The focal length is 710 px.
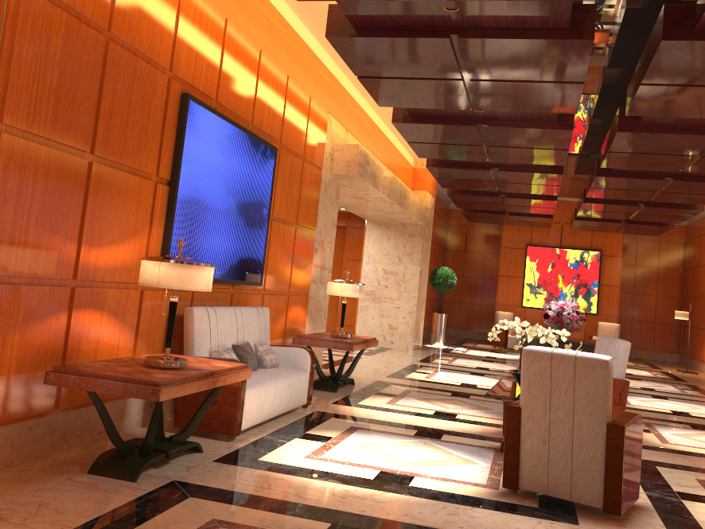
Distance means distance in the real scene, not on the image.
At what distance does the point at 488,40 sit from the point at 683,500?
12.0 feet

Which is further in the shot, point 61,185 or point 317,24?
point 317,24

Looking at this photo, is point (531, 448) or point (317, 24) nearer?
point (531, 448)

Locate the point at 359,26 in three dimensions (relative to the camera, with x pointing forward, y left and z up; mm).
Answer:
(5763, -56, 1980)

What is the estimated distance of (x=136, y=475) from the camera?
4.10 m

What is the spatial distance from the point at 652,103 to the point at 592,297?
12.9 m

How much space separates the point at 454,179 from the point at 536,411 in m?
8.33

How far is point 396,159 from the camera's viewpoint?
1369 cm

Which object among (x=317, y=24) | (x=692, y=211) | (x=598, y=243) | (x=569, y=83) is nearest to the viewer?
(x=569, y=83)

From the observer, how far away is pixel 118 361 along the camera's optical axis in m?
4.50

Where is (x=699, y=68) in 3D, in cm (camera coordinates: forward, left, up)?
(566, -284, 161)

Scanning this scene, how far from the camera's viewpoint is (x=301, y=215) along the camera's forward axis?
8.43 metres

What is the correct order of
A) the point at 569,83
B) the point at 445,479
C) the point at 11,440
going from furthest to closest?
the point at 569,83 > the point at 445,479 > the point at 11,440

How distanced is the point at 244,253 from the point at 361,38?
2.33 meters

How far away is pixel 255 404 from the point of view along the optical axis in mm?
5561

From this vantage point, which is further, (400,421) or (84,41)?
(400,421)

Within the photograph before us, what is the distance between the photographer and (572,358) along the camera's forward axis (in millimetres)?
4327

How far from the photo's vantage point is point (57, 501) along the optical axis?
3639 mm

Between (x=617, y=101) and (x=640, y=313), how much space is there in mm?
12574

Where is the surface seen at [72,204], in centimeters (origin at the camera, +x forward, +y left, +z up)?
(431, 171, 37)

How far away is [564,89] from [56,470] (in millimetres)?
5275

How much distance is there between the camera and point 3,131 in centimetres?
373

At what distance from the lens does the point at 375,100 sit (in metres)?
7.68
